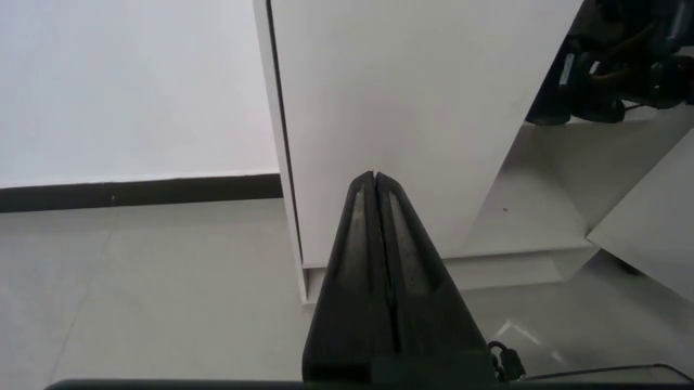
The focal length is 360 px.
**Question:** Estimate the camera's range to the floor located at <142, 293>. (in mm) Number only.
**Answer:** 539

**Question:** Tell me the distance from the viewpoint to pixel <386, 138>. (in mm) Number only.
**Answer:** 303

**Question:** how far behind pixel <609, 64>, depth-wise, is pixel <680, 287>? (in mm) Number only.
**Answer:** 101

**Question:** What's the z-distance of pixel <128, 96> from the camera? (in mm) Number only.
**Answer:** 494

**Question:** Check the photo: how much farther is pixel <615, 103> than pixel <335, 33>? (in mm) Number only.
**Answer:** 70

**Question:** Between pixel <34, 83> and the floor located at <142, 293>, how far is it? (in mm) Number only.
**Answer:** 325

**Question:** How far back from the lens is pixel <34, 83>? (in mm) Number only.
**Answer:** 471

